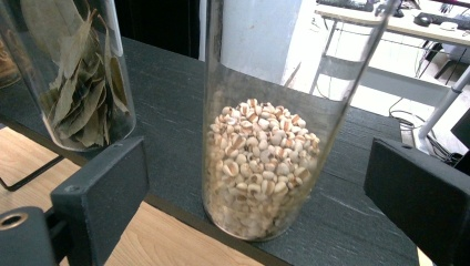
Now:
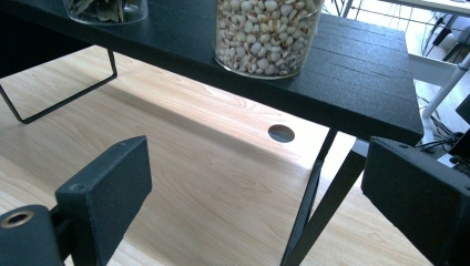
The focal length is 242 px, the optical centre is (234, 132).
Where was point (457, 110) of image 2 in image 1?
[452, 130]
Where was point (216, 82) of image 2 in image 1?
[205, 232]
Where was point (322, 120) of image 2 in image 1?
out of view
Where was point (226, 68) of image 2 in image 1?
[218, 226]
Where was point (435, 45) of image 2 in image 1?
[427, 62]
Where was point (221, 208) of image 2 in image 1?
out of view
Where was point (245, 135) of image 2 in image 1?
hidden
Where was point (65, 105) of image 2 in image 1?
[56, 165]
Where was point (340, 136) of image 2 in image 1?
hidden
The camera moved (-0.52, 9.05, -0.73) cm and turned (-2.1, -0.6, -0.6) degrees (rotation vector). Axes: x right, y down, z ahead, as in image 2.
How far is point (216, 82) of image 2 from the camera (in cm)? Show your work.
In image 1: (205, 232)
Lens distortion: small
Corrected for the turn = (205, 232) rotated by (2.1, 0.6, 0.6) degrees = (207, 221)
Parallax in y = 221 - 82 = 139 px
Pixels from centre = 221 - 132 = 89 px
Depth = (focal length × move down - pixels from centre × move ahead) / parallax = (242 × 9.05 - 89 × (-0.73)) / 139 = (2190.1 - (-64.97)) / 139 = 2255.07 / 139 = 16.2 cm
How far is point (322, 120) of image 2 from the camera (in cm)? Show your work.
In image 1: out of view, so can't triangulate
Estimated depth ≈ 14.2 cm
